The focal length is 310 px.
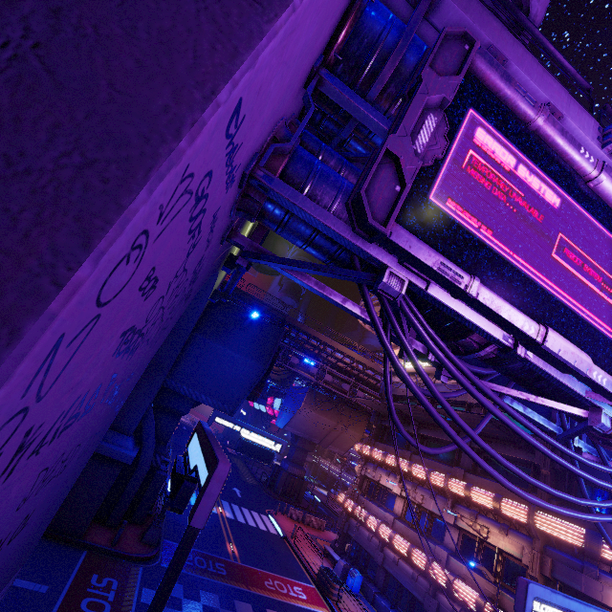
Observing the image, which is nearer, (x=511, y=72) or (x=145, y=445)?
(x=511, y=72)

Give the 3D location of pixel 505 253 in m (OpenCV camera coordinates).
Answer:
(2.74, -0.72, 4.21)

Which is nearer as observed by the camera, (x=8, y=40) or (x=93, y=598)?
(x=8, y=40)

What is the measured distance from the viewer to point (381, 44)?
4.69m

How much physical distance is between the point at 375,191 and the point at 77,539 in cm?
1954

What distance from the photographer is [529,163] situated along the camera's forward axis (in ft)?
14.5

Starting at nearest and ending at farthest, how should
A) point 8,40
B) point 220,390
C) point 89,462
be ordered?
point 8,40
point 89,462
point 220,390

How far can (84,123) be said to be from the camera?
4.57 feet

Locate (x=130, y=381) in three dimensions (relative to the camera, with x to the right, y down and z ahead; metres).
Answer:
(-2.50, 1.07, 4.36)

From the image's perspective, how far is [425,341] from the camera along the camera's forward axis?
4.88m

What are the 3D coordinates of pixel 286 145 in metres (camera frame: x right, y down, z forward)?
(-0.26, -2.15, 4.11)

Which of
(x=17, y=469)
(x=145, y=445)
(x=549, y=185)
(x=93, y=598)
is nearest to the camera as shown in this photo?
(x=17, y=469)

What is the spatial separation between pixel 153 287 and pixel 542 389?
7359 mm

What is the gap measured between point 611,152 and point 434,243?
534 cm

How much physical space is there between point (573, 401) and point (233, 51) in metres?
8.16

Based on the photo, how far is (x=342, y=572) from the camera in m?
22.6

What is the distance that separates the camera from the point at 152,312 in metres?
3.11

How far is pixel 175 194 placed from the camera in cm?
180

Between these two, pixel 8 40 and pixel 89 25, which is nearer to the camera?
pixel 8 40

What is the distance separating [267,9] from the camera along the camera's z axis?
1939mm

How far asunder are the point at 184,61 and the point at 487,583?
920 inches

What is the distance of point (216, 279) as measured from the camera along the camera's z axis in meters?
11.8

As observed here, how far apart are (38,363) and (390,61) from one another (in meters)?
5.59
